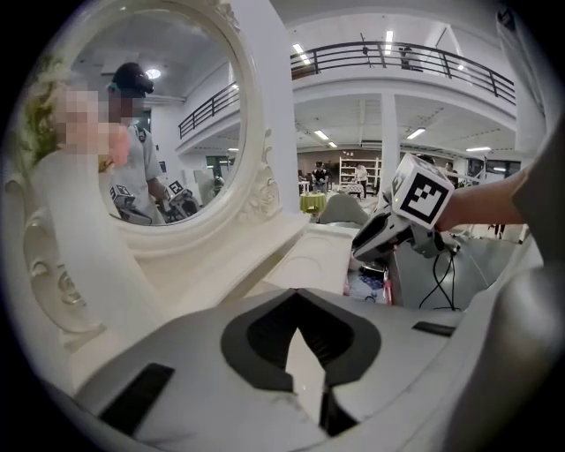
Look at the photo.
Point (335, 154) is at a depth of 13 ft.
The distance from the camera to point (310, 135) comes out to 12 ft.
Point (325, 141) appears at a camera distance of 13 ft.
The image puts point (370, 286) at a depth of 1 ft.
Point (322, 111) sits 9 ft from the camera.
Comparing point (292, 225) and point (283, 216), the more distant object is point (283, 216).
